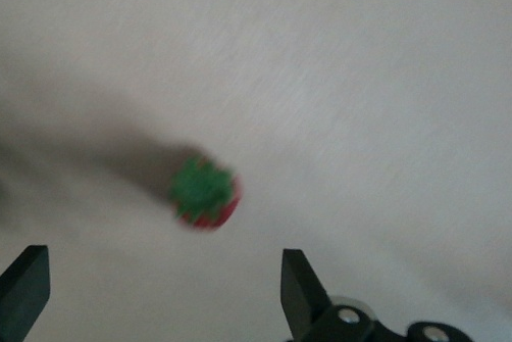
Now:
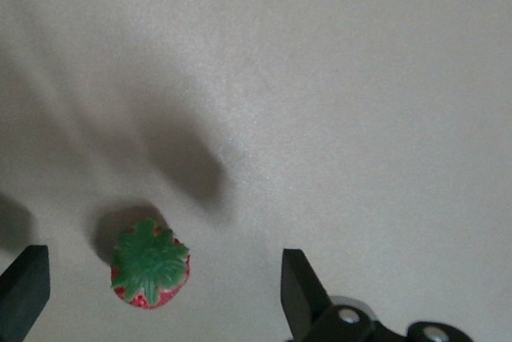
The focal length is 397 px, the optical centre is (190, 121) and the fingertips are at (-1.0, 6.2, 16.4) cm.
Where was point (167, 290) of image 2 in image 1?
[227, 205]
